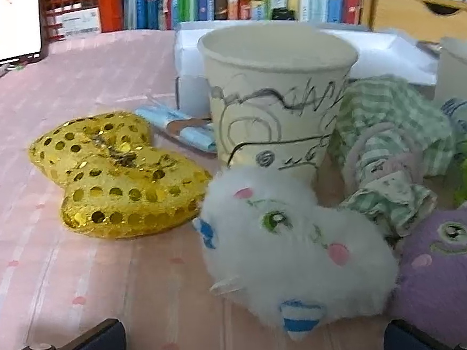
Q1. between the white plush @ <300, 263> and the green checked cloth @ <389, 194> which is further from camera
A1. green checked cloth

